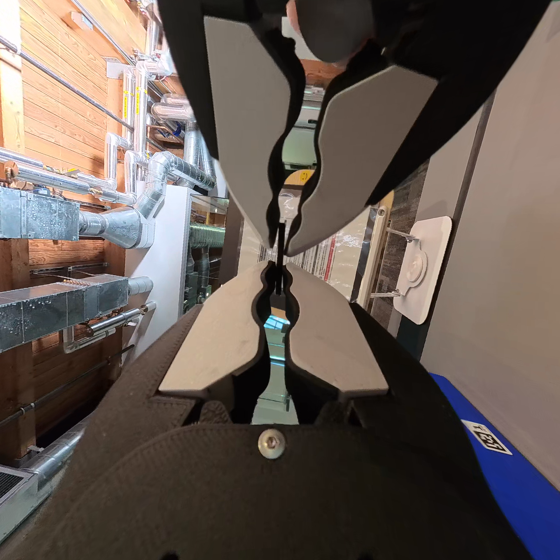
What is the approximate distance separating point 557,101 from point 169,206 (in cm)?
309.4

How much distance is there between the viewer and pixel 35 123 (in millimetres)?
2062

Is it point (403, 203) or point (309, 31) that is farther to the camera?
point (403, 203)

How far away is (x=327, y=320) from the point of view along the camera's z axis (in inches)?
3.43

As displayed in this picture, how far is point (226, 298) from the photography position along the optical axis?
0.10m

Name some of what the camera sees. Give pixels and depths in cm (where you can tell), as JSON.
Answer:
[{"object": "thin black strip", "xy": [280, 266]}, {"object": "white wall plate", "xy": [421, 269], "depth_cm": 50.9}]

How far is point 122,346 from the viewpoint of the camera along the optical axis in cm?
318.1

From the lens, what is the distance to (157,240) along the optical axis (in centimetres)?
289.2

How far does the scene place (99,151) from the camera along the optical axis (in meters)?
2.72

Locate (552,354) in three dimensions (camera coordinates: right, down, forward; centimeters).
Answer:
(28.4, 7.7, 24.5)

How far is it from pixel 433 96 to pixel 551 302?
32.5cm

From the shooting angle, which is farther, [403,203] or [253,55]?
[403,203]

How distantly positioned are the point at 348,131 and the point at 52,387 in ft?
12.35

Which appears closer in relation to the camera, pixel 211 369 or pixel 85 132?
pixel 211 369

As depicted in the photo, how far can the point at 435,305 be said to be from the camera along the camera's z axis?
0.45m

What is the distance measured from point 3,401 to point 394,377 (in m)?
3.21

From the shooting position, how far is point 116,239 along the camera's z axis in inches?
95.58

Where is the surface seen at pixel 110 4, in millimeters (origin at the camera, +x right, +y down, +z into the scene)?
(-1430, -2319, 1977)
